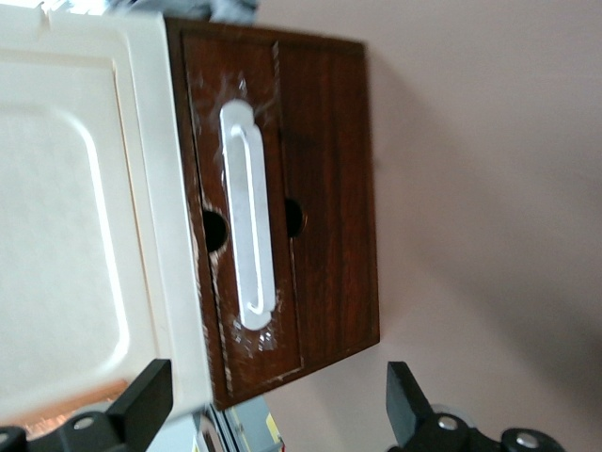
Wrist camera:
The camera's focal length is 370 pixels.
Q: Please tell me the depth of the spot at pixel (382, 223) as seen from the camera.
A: 421 millimeters
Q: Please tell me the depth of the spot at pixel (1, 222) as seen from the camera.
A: 243 millimeters
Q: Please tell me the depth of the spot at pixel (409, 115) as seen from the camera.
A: 360 millimeters
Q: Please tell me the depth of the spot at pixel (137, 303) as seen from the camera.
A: 297 millimeters
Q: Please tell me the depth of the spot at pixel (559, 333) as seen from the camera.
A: 280 millimeters
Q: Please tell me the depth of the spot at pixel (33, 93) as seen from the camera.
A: 239 millimeters
